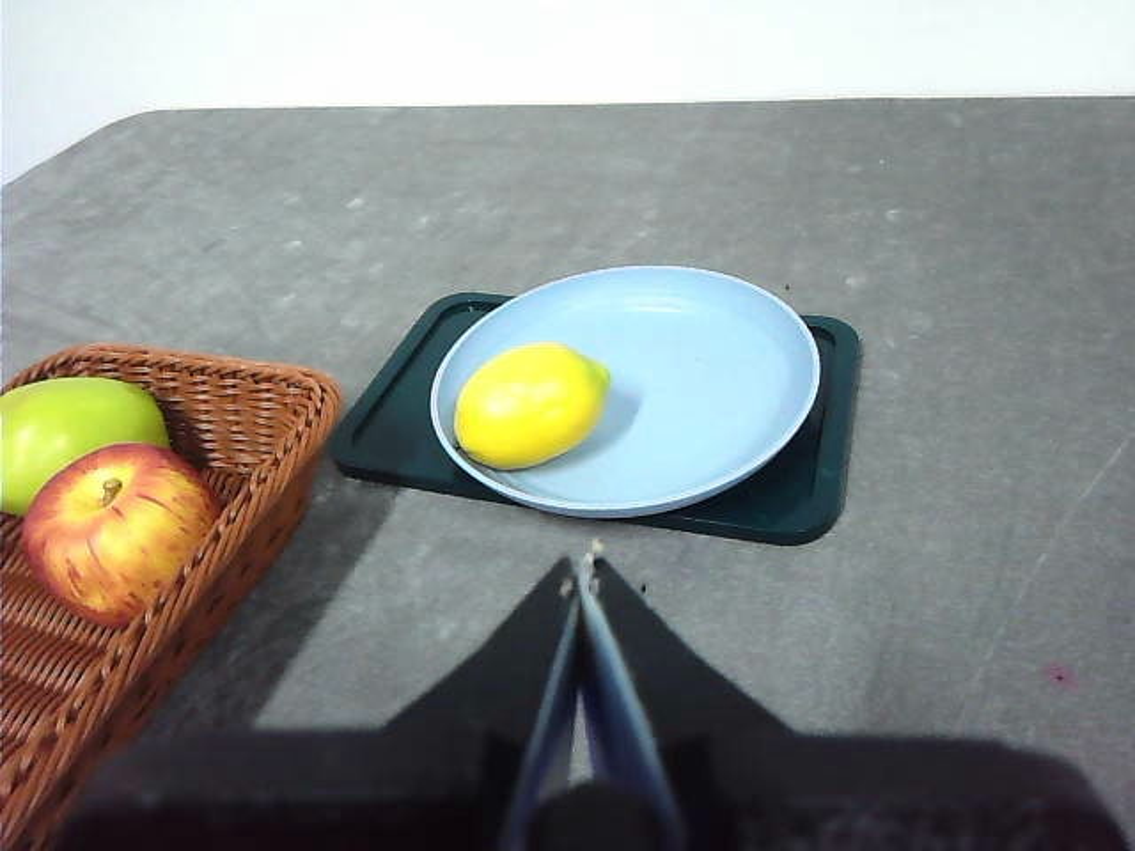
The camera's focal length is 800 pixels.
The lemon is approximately 8cm in width.
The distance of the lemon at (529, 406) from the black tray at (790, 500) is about 13cm.
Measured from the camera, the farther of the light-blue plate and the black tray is the light-blue plate.
